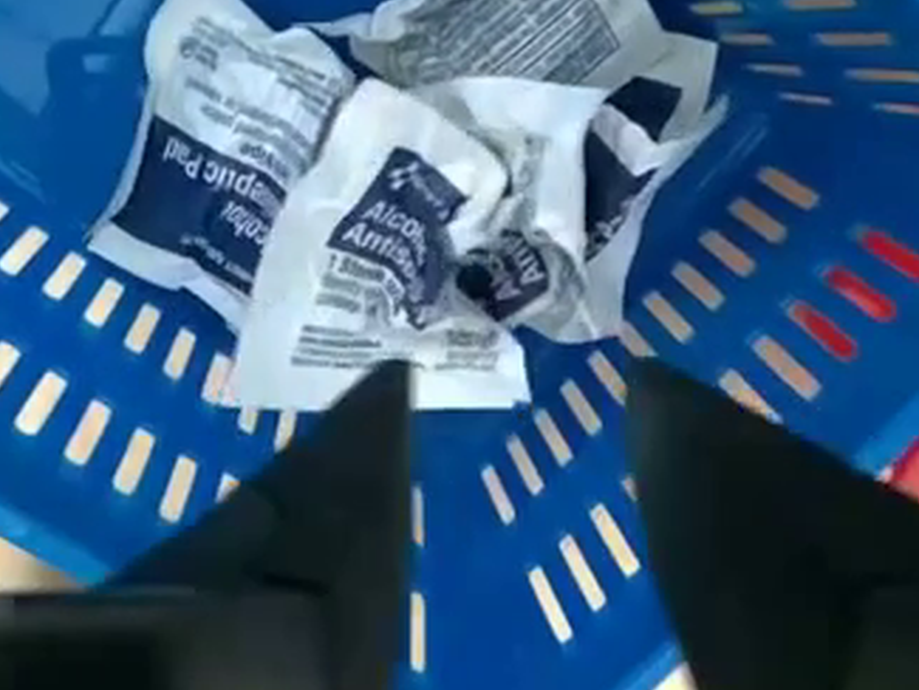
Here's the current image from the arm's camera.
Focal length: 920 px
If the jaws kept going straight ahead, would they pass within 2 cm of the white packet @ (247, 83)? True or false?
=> False.
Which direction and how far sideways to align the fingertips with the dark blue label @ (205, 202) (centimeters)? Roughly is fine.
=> 4 to the left
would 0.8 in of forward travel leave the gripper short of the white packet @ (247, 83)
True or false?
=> True.
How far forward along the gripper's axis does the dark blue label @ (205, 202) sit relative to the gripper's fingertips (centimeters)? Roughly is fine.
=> 3
